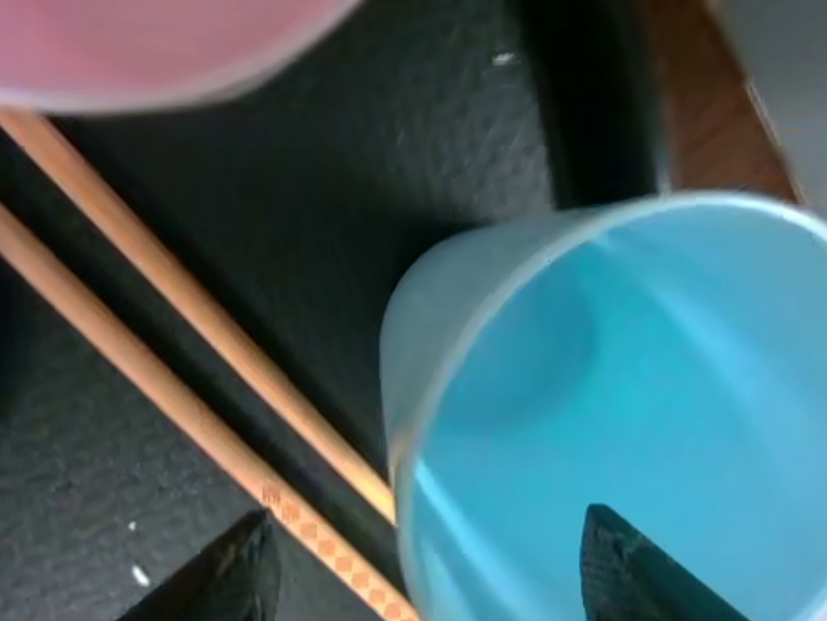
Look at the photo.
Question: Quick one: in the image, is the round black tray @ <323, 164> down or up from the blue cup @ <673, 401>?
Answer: up

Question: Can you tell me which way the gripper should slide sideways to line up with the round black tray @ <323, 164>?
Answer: left

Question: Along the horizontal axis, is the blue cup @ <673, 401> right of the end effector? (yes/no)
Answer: yes

